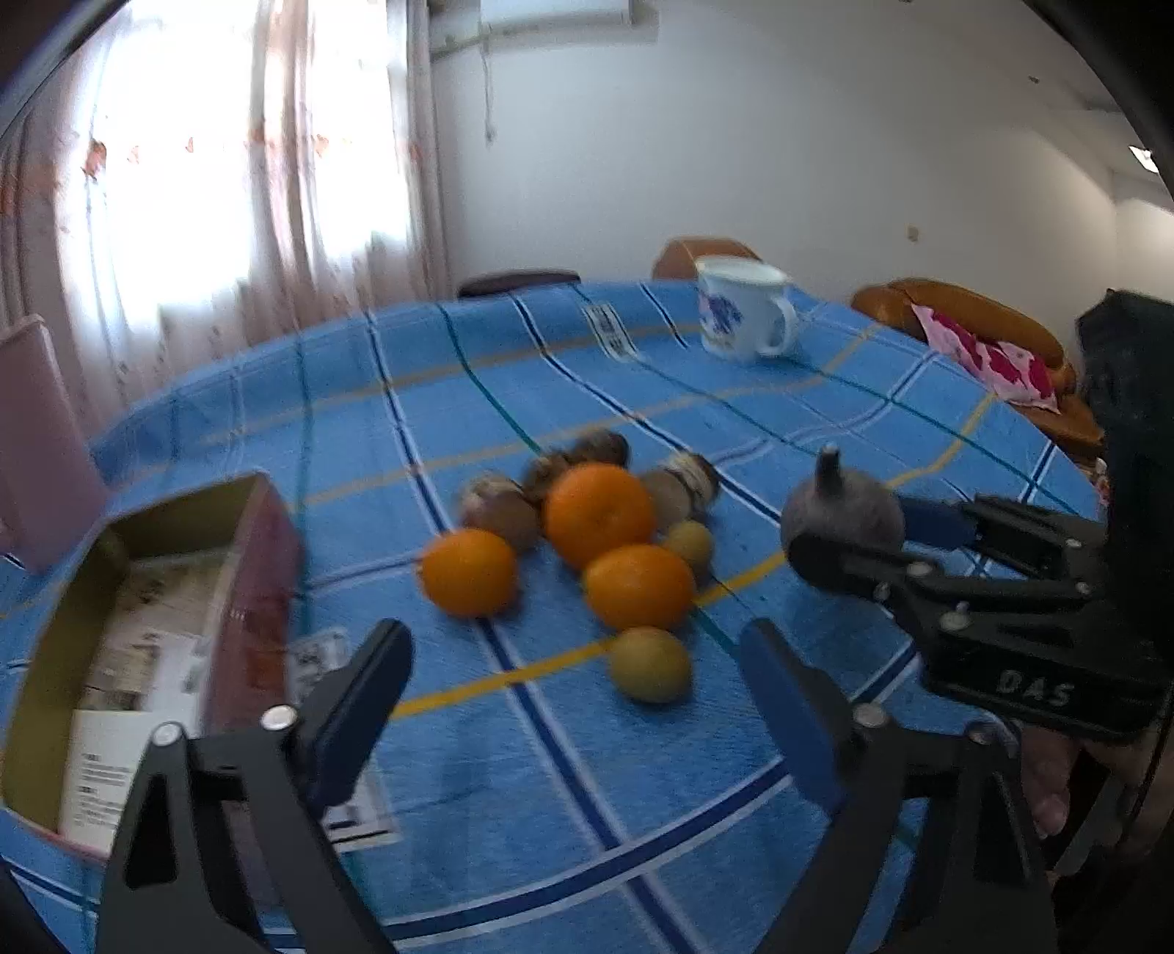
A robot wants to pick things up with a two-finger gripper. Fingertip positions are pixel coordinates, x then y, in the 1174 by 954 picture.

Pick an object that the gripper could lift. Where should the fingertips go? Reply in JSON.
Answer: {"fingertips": [[401, 591], [546, 583]]}

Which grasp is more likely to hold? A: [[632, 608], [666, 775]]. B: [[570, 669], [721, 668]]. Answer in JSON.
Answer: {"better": "B", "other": "blocked"}

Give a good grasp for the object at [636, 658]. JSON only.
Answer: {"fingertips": [[576, 665], [719, 688]]}

